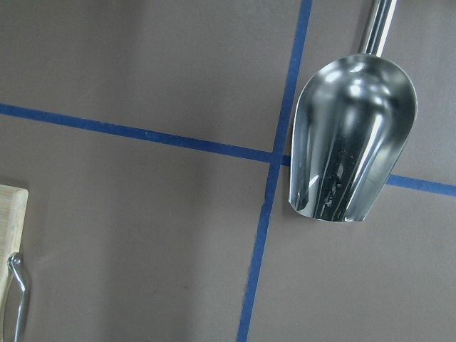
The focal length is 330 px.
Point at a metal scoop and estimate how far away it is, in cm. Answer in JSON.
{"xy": [357, 108], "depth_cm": 27.3}
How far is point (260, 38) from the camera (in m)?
0.309
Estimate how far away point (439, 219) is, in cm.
31.2
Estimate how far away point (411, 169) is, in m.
0.310
